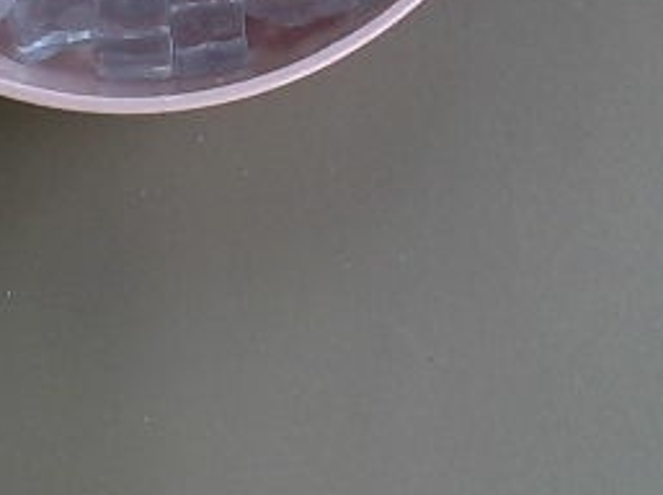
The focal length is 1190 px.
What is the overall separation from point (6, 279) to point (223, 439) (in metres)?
0.084

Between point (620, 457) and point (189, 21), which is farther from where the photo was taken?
point (620, 457)

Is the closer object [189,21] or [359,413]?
[189,21]

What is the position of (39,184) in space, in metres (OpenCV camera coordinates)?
(-0.090, -0.020, 0.362)

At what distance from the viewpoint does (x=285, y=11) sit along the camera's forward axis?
314 mm

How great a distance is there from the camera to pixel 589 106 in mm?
375

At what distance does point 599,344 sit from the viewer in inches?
14.74

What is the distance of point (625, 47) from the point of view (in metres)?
0.376

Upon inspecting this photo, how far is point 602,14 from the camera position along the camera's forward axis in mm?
376

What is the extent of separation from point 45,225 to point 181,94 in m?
0.104

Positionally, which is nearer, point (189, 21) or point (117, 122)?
point (189, 21)

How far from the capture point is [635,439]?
37.5cm

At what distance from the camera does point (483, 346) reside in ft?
1.219

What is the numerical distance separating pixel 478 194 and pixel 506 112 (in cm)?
2.6

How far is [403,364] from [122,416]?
88 mm

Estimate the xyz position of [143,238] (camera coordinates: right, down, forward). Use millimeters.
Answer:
(-58, -3, 364)

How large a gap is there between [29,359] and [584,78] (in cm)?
18.9

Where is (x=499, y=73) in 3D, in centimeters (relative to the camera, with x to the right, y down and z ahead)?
(5.0, -5.2, 37.3)

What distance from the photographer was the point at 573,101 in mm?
375

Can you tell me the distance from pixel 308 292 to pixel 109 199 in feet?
0.222

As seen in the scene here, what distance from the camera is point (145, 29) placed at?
12.41 inches
